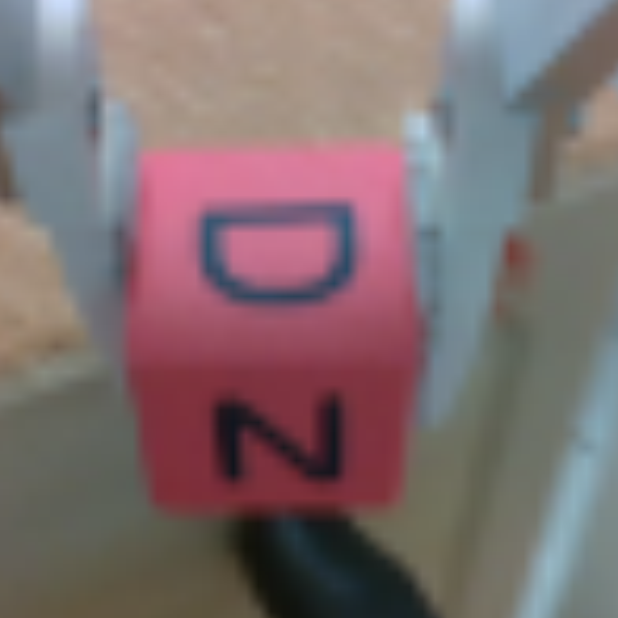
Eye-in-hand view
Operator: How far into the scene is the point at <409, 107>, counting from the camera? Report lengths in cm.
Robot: Roughly 32.5 centimeters.
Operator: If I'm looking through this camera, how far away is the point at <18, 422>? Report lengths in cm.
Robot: Depth: 24.8 centimeters.
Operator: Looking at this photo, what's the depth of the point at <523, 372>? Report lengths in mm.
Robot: Around 352 millimeters.
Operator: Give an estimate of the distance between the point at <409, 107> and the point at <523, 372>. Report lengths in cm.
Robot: They're about 7.8 centimeters apart.
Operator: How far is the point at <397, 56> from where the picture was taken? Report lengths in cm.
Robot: Somewhere near 34.1 centimeters.
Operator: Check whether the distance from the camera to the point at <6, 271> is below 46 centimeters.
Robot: Yep.
